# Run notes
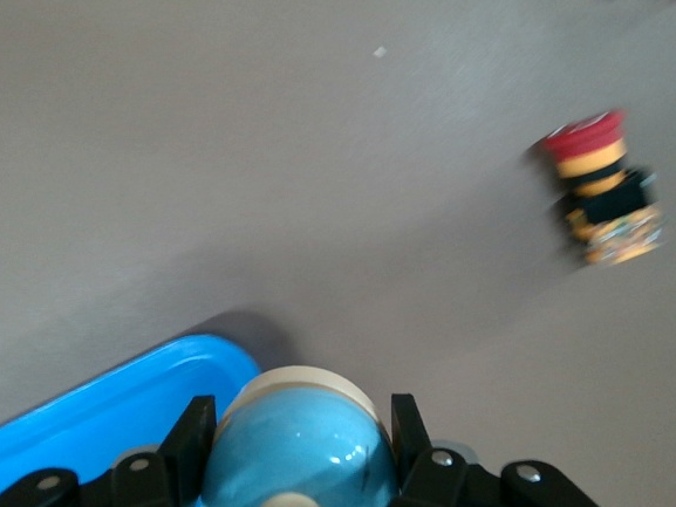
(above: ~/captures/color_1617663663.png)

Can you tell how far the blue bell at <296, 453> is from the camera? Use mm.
approximately 124mm
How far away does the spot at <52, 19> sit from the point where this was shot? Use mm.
approximately 265mm
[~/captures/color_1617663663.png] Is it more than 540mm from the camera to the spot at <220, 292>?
no
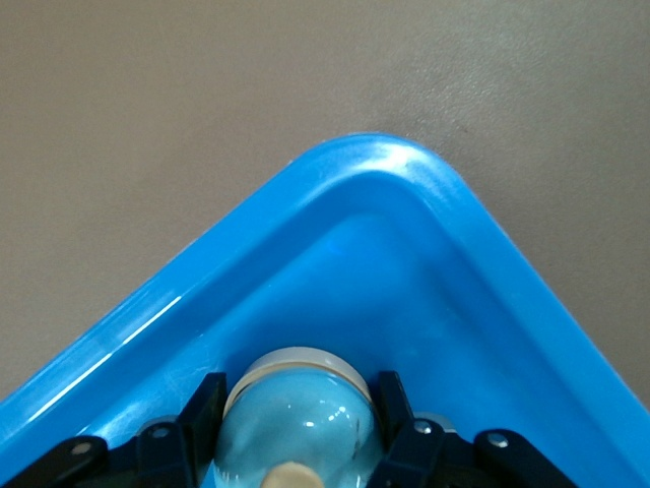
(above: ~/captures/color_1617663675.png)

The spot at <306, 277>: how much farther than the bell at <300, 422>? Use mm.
approximately 37mm
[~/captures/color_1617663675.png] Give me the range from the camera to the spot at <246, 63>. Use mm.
approximately 160mm
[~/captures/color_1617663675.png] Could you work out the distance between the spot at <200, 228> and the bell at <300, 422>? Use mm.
approximately 87mm
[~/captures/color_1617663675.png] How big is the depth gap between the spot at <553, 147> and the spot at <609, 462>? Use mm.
approximately 20mm
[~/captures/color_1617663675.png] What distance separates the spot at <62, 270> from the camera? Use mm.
approximately 168mm
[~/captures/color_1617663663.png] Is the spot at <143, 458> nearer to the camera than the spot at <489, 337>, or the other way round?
the spot at <143, 458>
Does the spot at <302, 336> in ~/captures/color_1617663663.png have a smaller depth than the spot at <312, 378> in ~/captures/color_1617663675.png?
no
